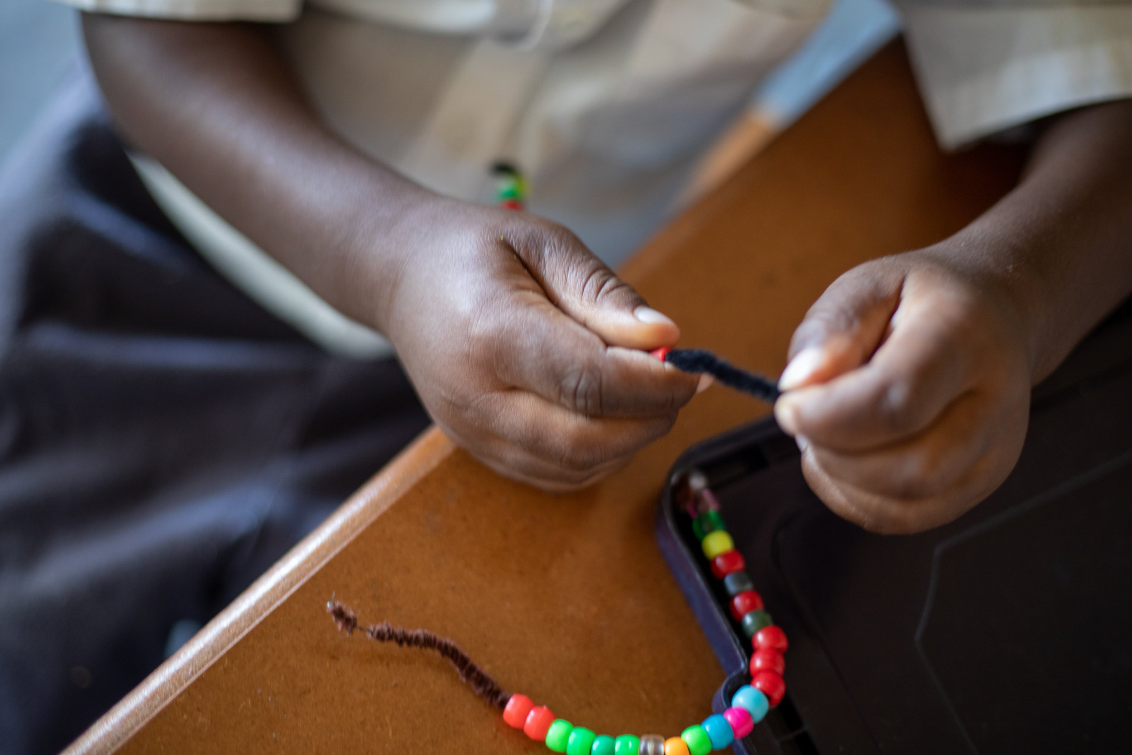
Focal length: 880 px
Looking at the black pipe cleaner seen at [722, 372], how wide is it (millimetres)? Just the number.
5
